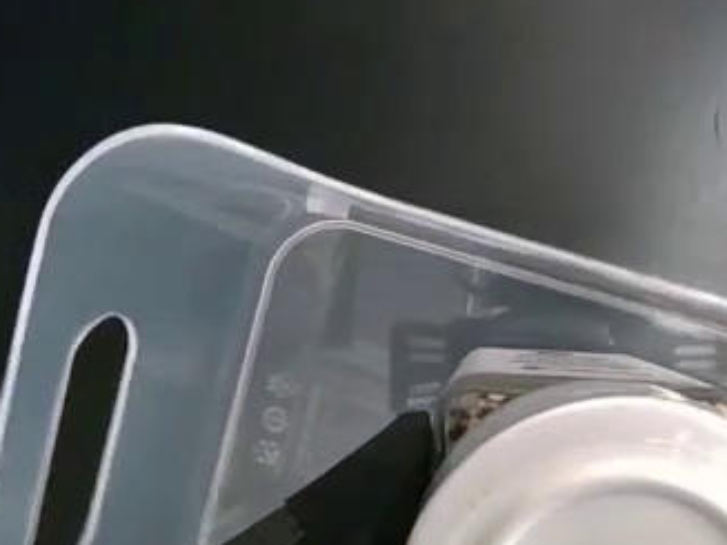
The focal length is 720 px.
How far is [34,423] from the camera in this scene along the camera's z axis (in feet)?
0.457

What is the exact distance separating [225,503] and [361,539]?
152 millimetres

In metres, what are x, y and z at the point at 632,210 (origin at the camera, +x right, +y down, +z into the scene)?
(0.073, -0.017, 0.188)

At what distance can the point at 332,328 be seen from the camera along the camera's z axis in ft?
0.681

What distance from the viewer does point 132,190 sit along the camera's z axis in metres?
0.140

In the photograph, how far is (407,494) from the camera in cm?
8.6

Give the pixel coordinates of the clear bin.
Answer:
[150,252]

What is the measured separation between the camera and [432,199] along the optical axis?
0.662ft

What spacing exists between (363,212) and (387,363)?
0.140 ft

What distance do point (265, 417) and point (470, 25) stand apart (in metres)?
0.123

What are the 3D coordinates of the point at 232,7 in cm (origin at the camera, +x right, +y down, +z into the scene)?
(-3.5, -7.3, 21.7)

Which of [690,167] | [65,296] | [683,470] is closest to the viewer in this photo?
[683,470]

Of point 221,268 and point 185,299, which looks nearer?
point 185,299

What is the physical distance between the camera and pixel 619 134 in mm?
190

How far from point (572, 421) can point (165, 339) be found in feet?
0.400

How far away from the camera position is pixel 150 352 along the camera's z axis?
0.168 m

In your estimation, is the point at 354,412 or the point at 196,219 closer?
the point at 196,219

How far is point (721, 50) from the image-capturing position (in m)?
0.183
